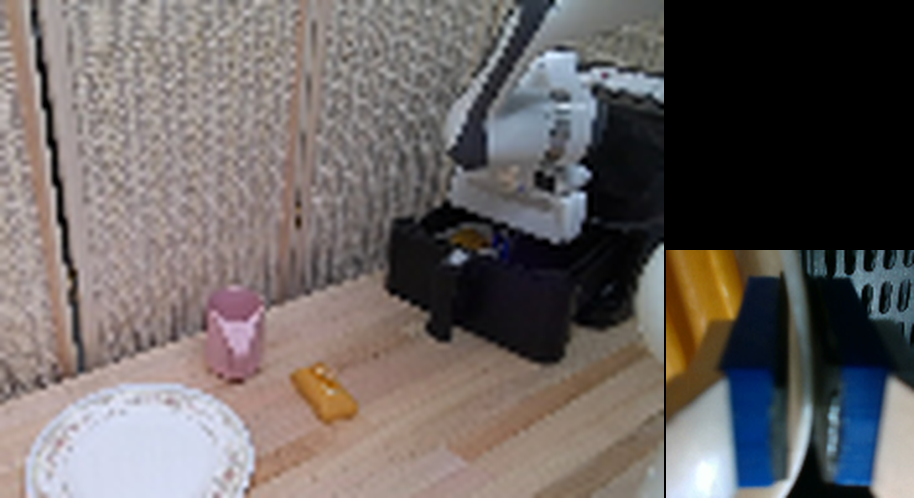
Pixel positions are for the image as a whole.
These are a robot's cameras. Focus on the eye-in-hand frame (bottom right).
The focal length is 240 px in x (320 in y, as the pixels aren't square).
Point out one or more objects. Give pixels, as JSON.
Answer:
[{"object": "orange-yellow hot dogs", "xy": [694, 318]}, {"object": "bowl", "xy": [709, 458]}]

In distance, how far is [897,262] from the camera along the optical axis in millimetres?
244
